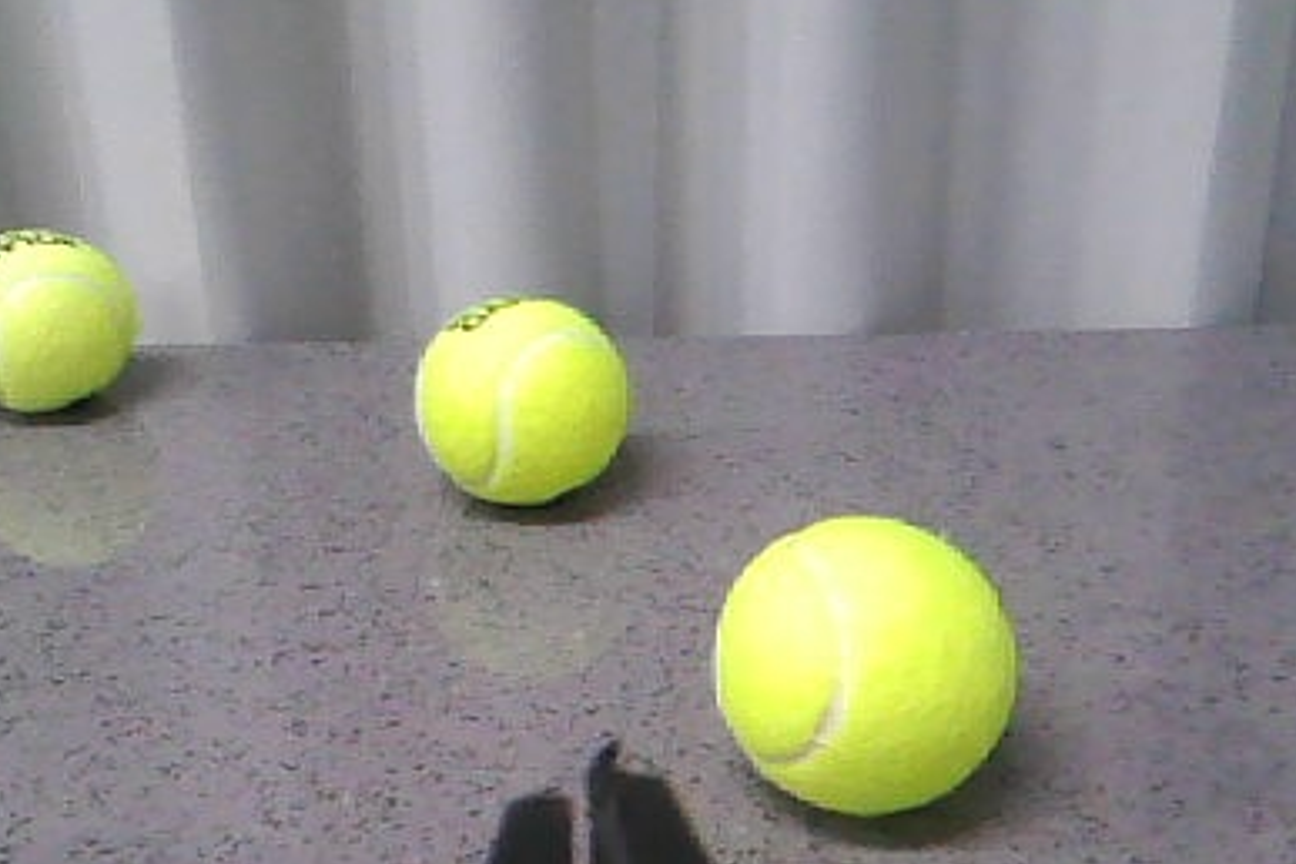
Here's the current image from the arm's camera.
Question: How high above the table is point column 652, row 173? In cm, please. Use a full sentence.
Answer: Measured up from the table, point column 652, row 173 is at 6.4 cm.

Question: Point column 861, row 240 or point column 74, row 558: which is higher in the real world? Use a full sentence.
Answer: Of point column 861, row 240 and point column 74, row 558, point column 861, row 240 is higher.

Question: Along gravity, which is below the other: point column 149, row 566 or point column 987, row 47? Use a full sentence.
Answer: Of point column 149, row 566 and point column 987, row 47, point column 149, row 566 is lower.

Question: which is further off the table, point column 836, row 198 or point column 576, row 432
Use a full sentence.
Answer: Of point column 836, row 198 and point column 576, row 432, point column 836, row 198 is higher.

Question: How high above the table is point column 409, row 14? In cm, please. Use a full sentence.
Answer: Measured up from the table, point column 409, row 14 is at 13.2 cm.

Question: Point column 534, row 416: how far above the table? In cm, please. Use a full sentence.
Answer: Relative to the table, the height of point column 534, row 416 is 4.1 cm.

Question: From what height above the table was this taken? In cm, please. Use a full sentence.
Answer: The lens's height over the table is 23.2 cm.

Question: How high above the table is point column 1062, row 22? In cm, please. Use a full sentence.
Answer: Measured up from the table, point column 1062, row 22 is at 12.0 cm.

